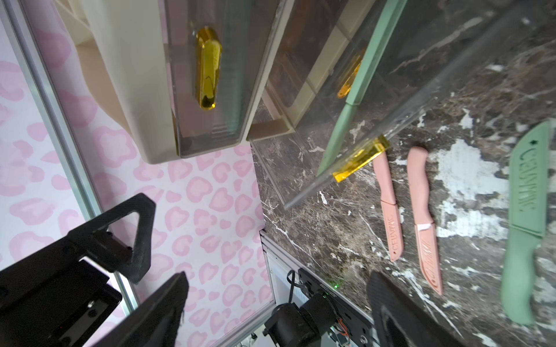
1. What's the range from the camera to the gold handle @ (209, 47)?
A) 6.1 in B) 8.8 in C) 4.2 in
C
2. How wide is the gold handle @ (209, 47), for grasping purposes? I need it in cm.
1.3 cm
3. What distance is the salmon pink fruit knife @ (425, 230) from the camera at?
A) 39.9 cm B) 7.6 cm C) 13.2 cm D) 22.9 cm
D
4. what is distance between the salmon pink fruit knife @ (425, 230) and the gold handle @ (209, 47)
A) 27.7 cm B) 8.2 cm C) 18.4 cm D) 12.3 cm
A
